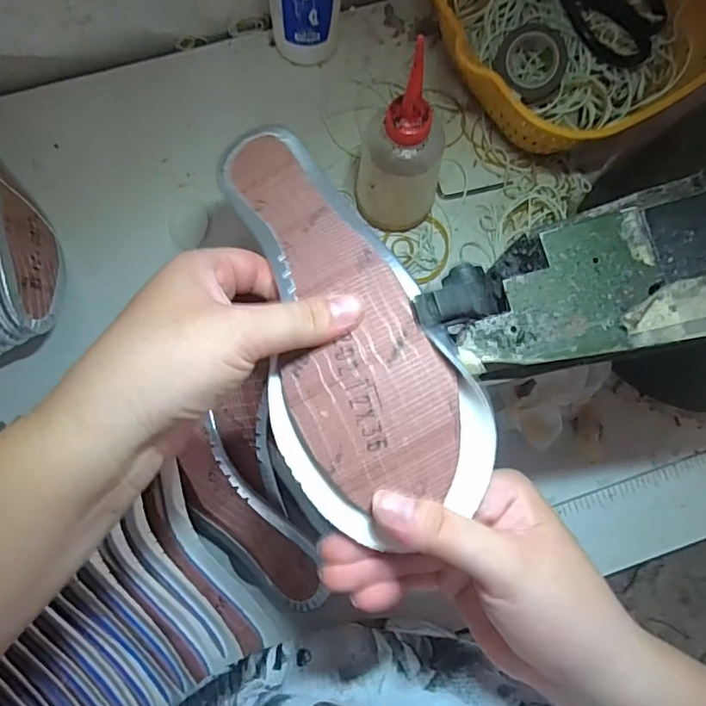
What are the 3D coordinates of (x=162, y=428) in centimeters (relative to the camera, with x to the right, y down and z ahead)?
(-7.1, 2.8, 19.6)

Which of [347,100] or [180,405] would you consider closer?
[180,405]

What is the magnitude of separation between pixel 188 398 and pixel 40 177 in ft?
1.09

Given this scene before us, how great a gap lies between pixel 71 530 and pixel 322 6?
38.7 centimetres

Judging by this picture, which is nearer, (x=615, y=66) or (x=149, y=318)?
(x=149, y=318)

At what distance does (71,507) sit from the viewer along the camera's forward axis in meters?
0.19

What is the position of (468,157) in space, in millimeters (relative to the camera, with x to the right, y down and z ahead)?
(99, -168, 452)

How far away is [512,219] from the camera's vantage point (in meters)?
0.44

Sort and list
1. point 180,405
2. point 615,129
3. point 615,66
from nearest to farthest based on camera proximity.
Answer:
point 180,405, point 615,129, point 615,66

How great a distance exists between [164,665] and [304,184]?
331 millimetres

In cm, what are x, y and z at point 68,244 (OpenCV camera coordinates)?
(-22.5, -8.5, 41.6)

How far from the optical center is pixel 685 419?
43.9 cm

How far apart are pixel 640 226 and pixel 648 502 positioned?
26.3cm

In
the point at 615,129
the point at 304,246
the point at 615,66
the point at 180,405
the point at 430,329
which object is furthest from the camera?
the point at 615,66

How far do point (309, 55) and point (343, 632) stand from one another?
452 mm

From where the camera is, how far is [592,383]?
0.43 meters

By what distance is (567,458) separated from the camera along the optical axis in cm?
42.6

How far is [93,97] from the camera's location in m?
0.43

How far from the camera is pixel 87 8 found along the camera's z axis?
1.283ft

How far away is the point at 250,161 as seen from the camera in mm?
298

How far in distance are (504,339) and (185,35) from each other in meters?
0.39

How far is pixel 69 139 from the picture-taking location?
1.405 ft

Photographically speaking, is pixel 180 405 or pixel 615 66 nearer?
pixel 180 405
